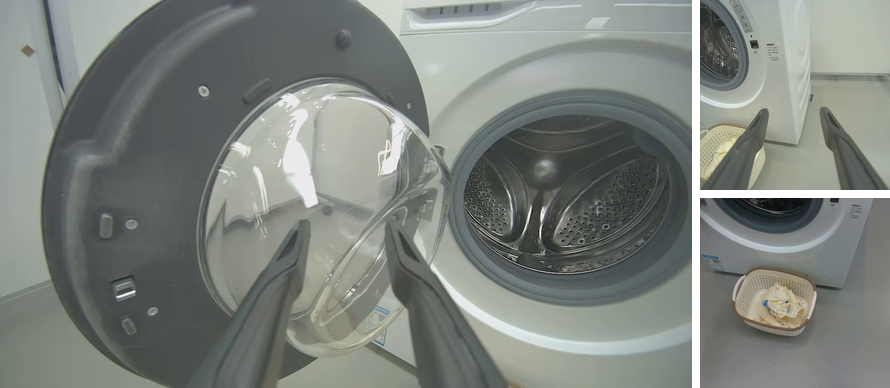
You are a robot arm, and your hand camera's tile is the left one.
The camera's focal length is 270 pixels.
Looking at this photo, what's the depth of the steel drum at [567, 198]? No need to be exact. 25 inches
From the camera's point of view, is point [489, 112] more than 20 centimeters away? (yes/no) yes
